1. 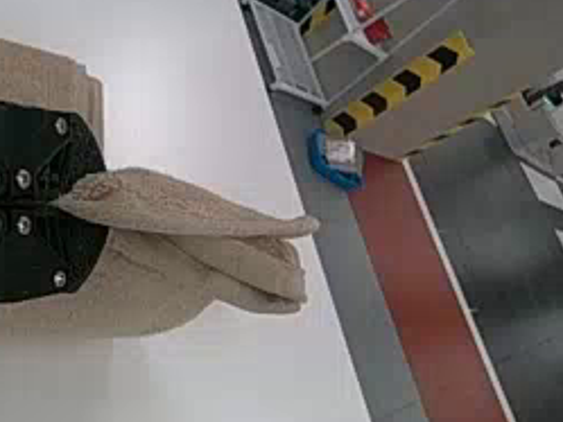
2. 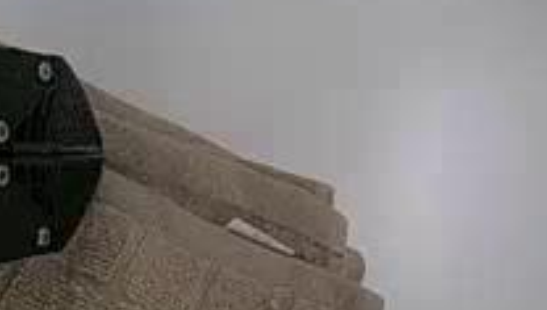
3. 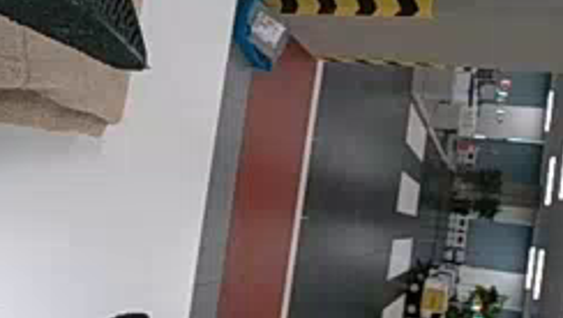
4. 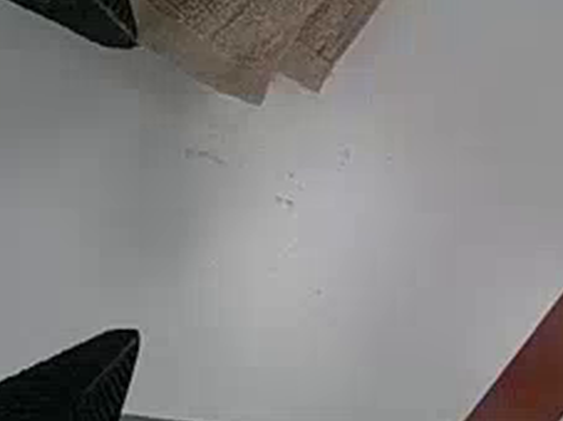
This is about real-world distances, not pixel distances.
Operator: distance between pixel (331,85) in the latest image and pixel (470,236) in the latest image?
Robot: About 0.15 meters
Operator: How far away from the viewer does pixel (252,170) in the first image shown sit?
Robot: About 0.55 meters
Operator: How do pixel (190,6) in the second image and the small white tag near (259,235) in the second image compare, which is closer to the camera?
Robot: The small white tag near (259,235) in the second image
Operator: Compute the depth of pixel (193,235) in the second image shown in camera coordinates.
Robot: About 0.24 meters
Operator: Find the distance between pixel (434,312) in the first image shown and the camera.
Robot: About 2.69 meters
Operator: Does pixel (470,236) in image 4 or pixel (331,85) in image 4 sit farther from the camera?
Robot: Pixel (470,236) in image 4
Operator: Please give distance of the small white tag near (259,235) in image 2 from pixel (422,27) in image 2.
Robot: About 0.21 meters
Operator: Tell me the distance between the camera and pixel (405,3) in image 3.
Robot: About 2.23 meters
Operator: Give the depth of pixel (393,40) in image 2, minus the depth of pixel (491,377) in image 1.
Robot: -2.49 meters
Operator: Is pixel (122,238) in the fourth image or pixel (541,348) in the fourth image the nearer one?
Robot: Pixel (122,238) in the fourth image
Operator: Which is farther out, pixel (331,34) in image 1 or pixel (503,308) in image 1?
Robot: Pixel (503,308) in image 1
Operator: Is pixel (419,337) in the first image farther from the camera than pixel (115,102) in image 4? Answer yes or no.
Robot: Yes
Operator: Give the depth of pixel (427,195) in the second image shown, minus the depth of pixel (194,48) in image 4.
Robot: 0.11 meters
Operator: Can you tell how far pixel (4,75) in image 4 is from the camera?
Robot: About 0.20 meters
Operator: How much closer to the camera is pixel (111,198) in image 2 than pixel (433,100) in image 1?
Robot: 2.29 meters
